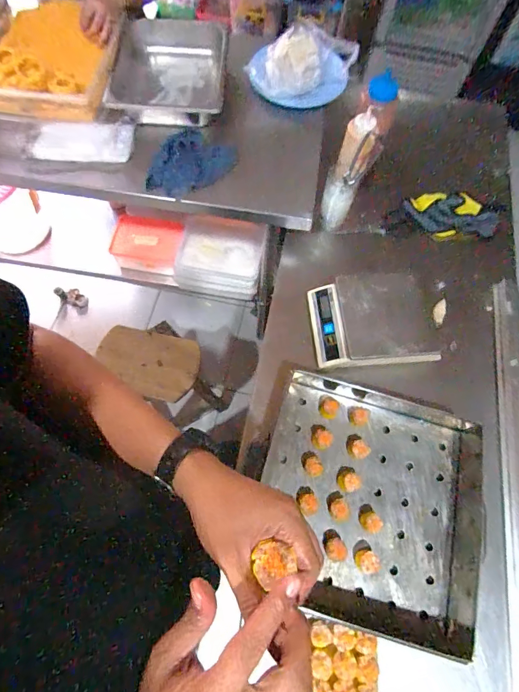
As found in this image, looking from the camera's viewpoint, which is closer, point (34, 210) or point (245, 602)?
point (245, 602)

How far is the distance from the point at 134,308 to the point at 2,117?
0.884m

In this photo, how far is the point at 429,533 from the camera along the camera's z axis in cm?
62.7

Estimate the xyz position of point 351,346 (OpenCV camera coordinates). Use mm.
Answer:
(179, 0, 718)

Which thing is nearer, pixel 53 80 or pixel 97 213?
pixel 53 80

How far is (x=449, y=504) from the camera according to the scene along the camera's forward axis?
0.642 metres

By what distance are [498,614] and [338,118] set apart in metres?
1.045

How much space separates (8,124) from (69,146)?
178 millimetres

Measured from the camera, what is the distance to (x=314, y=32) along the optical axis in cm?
86.6

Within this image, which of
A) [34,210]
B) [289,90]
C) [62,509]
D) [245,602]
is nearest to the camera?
[245,602]

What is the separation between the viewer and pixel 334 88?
89.2 cm

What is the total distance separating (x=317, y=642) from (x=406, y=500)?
10.30 inches

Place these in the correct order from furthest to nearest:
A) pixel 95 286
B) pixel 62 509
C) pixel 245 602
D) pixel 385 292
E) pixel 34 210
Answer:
pixel 95 286 → pixel 34 210 → pixel 385 292 → pixel 62 509 → pixel 245 602

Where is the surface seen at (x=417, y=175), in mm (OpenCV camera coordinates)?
(372, -402, 868)

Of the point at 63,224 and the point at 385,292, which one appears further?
the point at 63,224

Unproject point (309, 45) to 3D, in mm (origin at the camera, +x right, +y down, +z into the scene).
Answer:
(116, -698, 856)

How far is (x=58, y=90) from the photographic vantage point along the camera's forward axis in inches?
31.46

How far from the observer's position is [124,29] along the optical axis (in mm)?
886

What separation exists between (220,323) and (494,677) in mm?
1364

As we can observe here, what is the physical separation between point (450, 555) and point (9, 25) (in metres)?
1.450

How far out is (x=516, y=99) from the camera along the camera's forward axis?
91.9cm

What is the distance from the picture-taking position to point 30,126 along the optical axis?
0.851 metres

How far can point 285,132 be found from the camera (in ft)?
2.889
